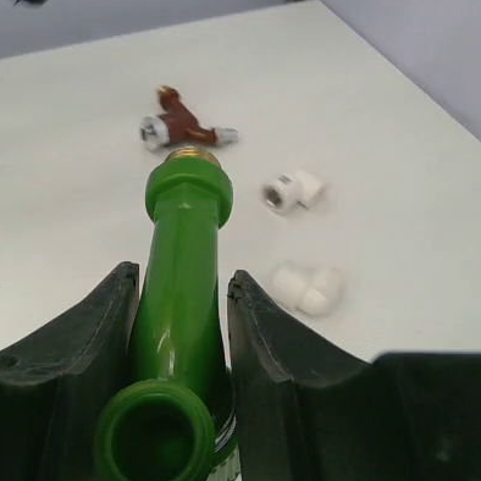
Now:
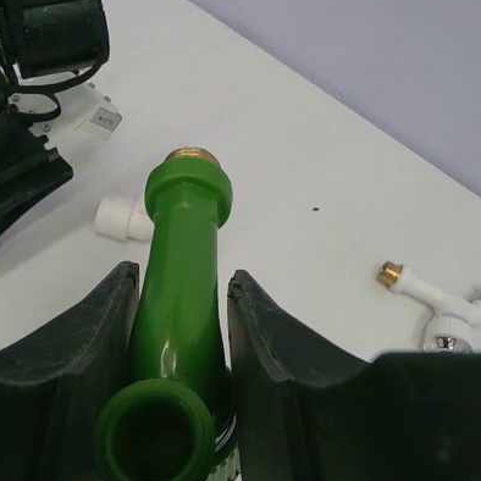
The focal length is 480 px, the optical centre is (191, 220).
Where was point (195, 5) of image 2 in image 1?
[413, 82]
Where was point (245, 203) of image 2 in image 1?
[426, 303]
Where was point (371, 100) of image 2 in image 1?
out of view
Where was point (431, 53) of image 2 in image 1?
out of view
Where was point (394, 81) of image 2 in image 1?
out of view
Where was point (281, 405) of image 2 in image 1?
on the gripper
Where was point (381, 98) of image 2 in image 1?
out of view
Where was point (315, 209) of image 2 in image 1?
out of view
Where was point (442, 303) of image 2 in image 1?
out of view
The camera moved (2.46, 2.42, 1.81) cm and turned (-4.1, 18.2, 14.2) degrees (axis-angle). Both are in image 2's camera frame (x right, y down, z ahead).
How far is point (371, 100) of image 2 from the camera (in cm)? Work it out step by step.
In image 1: out of view, so can't triangulate
Estimated depth ~ 58.7 cm
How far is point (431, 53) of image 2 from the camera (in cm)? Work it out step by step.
In image 1: out of view, so can't triangulate
Estimated depth ~ 51.0 cm
